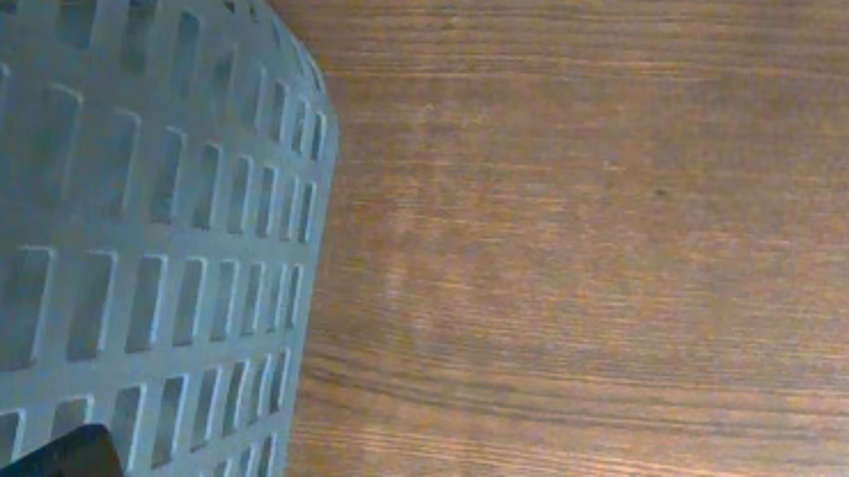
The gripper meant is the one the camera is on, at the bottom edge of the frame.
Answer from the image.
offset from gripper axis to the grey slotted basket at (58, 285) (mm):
left by 101, down by 22
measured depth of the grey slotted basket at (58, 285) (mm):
172
